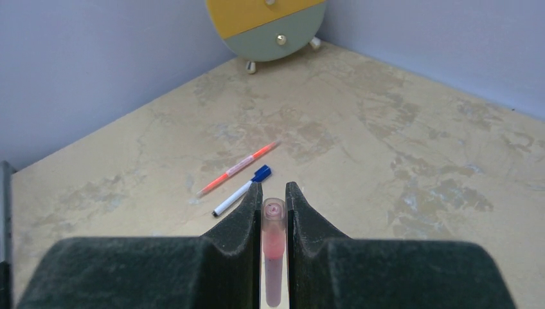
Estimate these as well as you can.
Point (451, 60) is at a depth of 18.9 inches.
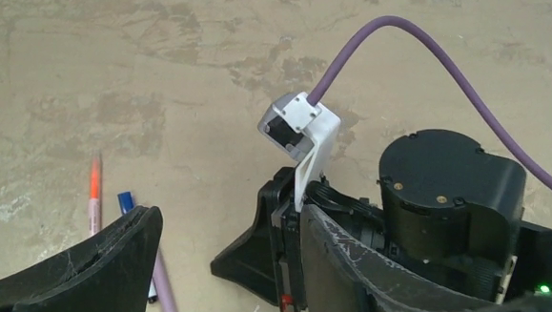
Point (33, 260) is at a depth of 13.7 inches.
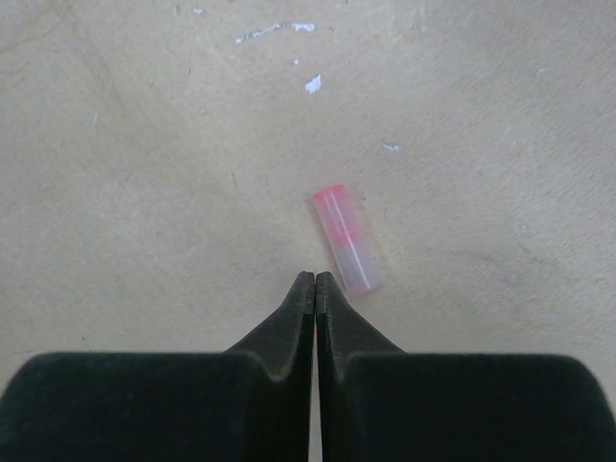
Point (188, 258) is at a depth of 6.5 inches.
